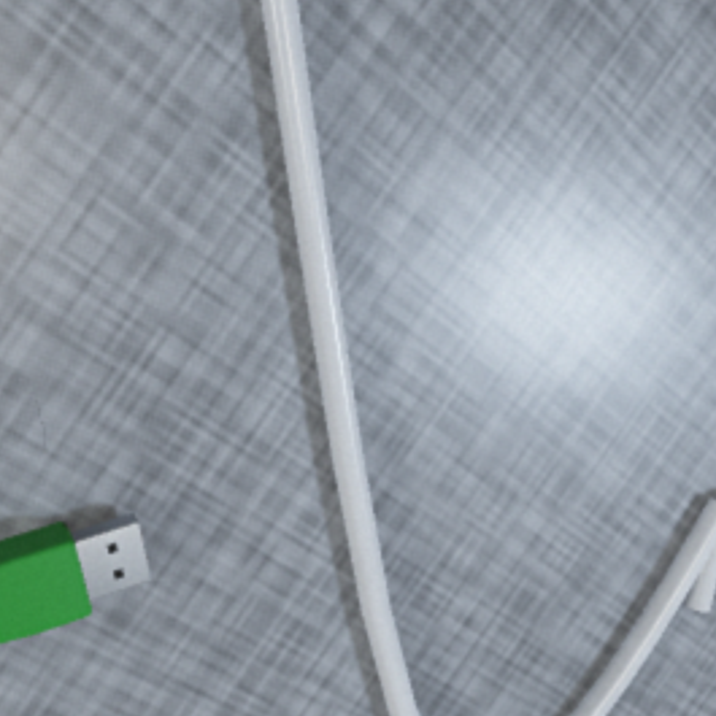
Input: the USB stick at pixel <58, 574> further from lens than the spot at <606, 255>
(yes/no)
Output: No.
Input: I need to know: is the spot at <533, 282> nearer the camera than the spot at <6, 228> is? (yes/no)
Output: No.
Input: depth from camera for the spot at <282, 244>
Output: 195 millimeters.
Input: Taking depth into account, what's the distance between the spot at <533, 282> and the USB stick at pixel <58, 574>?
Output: 108 millimeters.
